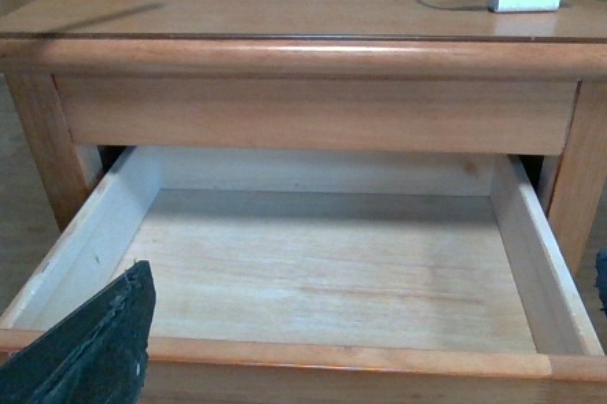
how far left or right do the fingers have to go to be in line with the drawer @ x=324, y=277
That's 0.9 cm left.

Along the line the hand is pointing, how far ahead of the fingertips does the drawer @ x=324, y=277 lie?
About 26.1 cm, forward only.

